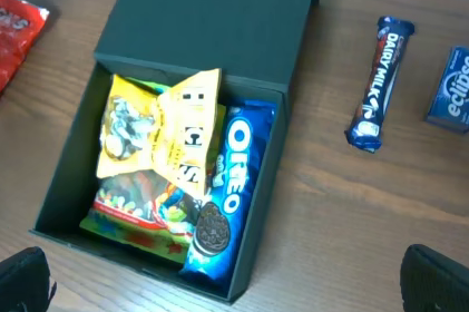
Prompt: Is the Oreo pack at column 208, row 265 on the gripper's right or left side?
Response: left

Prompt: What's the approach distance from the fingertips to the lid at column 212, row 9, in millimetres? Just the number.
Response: 302

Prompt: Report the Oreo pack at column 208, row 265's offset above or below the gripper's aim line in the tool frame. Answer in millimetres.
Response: 155 down

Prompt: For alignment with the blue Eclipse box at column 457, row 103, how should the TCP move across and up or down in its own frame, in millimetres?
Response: 220 right, then 35 down

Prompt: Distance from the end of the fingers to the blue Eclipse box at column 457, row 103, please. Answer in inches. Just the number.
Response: 13

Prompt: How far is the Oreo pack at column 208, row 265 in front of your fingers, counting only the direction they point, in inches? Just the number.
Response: 7

